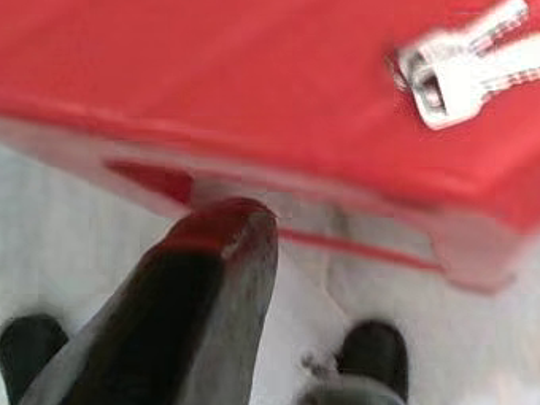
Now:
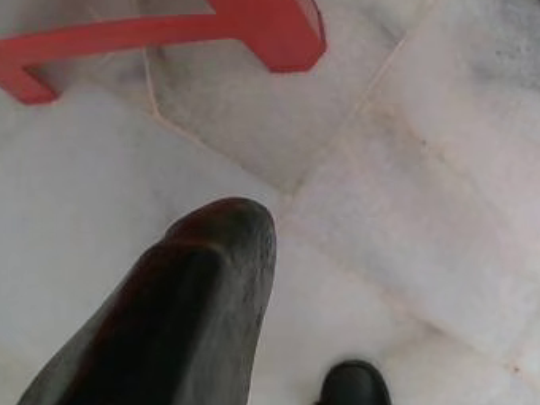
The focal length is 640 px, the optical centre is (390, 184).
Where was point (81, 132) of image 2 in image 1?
hidden
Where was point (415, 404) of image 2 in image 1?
out of view
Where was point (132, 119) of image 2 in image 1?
[301, 287]
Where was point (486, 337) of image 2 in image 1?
out of view
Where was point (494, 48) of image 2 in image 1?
out of view
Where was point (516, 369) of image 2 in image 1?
out of view
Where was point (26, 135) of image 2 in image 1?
hidden
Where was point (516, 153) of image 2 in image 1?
out of view
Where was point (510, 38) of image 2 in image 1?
out of view
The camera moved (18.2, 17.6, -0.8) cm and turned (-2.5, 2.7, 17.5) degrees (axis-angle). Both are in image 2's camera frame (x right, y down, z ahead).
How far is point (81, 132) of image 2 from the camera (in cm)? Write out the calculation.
Match in image 1: hidden, so can't triangulate
Depth by eye ≈ 67.9 cm
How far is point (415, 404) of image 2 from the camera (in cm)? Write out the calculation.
Match in image 1: out of view, so can't triangulate
Depth by eye ≈ 64.3 cm
